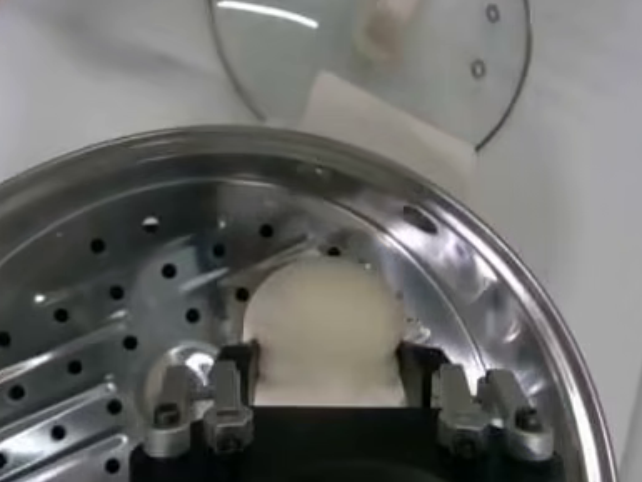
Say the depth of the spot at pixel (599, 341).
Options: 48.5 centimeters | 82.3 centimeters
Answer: 48.5 centimeters
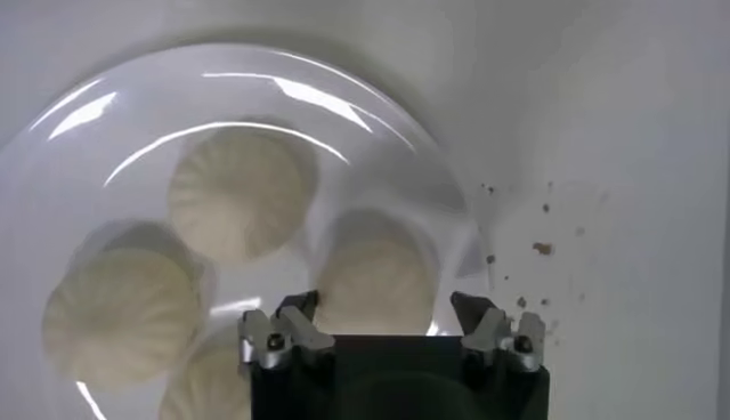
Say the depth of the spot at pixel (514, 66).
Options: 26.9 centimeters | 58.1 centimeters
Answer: 26.9 centimeters
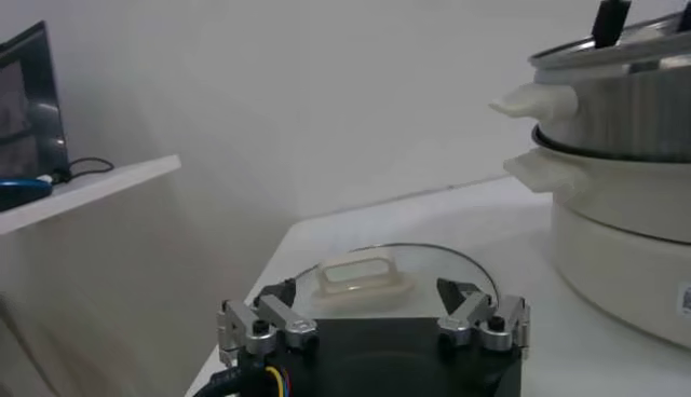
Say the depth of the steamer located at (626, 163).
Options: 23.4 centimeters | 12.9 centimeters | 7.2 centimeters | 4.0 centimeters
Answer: 23.4 centimeters
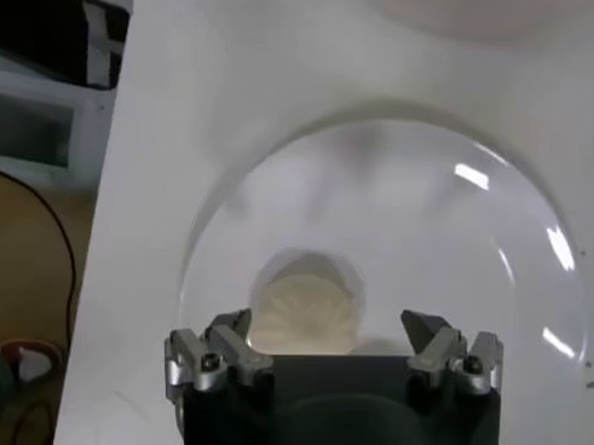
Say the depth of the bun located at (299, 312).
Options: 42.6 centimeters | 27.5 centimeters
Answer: 27.5 centimeters
